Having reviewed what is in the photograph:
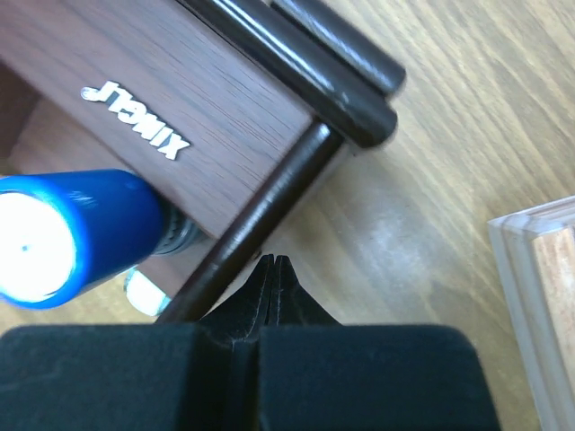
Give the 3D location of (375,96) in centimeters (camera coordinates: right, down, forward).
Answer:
(2.0, -2.8, 8.2)

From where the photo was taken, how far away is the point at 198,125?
0.331 feet

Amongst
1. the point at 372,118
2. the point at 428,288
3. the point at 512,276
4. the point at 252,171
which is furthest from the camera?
the point at 428,288

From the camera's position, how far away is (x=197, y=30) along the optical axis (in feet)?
0.31

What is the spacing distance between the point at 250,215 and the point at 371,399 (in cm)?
6.6

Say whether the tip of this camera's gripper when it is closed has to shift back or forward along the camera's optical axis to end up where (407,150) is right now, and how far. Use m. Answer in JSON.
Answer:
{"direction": "forward", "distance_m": 0.052}

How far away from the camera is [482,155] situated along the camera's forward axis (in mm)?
196

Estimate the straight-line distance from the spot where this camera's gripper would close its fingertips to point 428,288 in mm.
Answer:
109

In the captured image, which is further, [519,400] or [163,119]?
[519,400]

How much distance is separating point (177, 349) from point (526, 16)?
23.5 cm

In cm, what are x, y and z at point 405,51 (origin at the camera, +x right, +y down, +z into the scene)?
(6.4, -9.2, 19.5)

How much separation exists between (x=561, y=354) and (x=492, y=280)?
0.05 metres

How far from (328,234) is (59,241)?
158 mm

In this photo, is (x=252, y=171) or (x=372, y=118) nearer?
(x=372, y=118)

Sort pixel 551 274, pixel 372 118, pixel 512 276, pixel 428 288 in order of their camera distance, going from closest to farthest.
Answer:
1. pixel 372 118
2. pixel 551 274
3. pixel 512 276
4. pixel 428 288

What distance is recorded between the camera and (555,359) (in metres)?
0.16

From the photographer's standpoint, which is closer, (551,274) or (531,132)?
(551,274)

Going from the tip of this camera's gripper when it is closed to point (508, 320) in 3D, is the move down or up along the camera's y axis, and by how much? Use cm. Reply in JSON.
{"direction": "down", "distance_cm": 4.1}

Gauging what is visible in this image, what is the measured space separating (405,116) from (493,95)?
0.05 metres

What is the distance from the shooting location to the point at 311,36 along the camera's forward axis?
0.08 metres

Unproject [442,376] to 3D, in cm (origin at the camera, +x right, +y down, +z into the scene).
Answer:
(1.3, 1.4, 3.1)

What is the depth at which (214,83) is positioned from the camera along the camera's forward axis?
98mm

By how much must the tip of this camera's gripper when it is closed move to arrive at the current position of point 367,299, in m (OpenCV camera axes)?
(0.054, 0.030, 0.066)

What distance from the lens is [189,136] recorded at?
10.2 cm

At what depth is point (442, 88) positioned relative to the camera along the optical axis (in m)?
0.19

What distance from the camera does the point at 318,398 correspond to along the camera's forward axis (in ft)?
0.10
